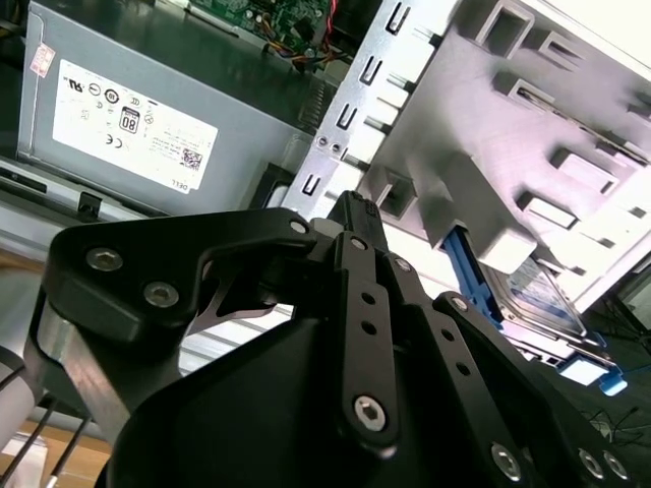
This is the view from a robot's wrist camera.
Who is nearer to the camera, the spot at <599, 321> or the spot at <642, 172>? Answer: the spot at <642, 172>
dist the spot at <572, 175> to the spot at <568, 263>? Answer: 11.6cm
Determine whether the spot at <568, 263> is located at a distance greater than 20cm from the camera. Answer: yes
Could you tell me how far apart the spot at <642, 172> and the spot at <335, 387> really are? Answer: 43.1cm
Which one is more in the foreground, the spot at <24, 199> or the spot at <335, 387>? Answer: the spot at <335, 387>
How far away from the viewer does the spot at <572, 175> sit? Answer: 35.5cm
